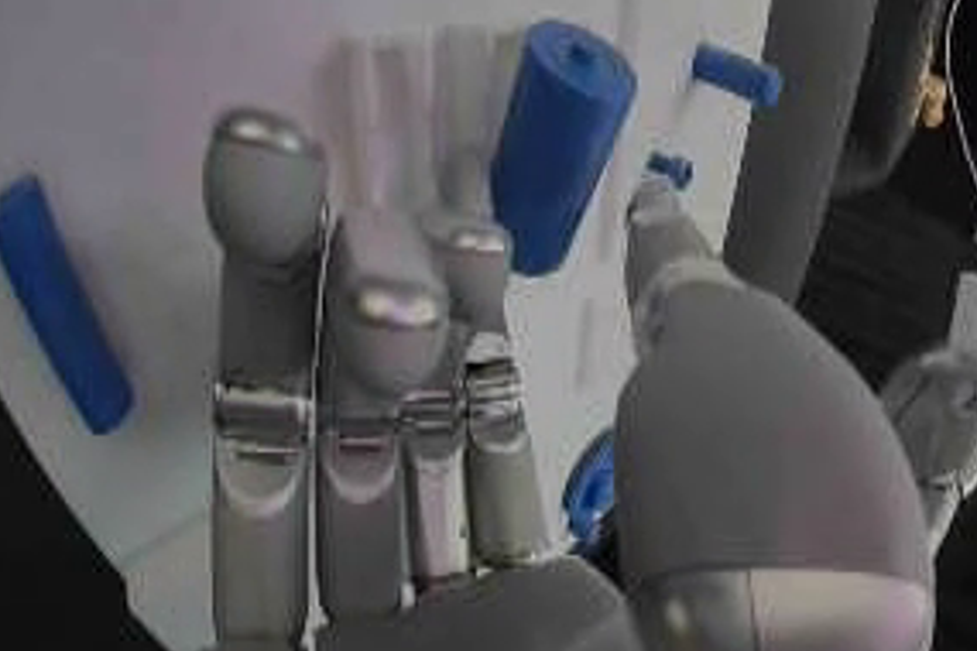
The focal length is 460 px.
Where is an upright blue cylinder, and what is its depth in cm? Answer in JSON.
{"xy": [560, 145], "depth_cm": 12.4}
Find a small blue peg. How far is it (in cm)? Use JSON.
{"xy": [738, 77], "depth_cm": 19.0}
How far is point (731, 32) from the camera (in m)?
0.231
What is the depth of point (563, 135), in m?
0.123
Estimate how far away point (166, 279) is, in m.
0.094
